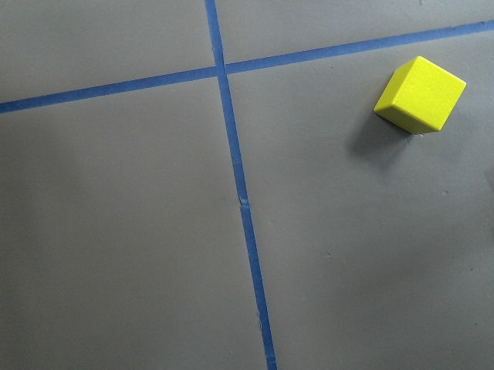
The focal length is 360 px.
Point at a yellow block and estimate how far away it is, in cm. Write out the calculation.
Pixel: (419, 95)
Endpoints: (401, 129), (437, 65)
Size in pixels = √((437 - 401)² + (129 - 65)²) = 73 px
Physical size ≈ 6.4 cm
Distance from the camera = focal length · physical size / size in pixels = 360 · 6.4 / 73 = 31.6 cm
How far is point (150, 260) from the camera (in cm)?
36.7
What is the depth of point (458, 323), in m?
0.378
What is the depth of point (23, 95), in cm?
35.4
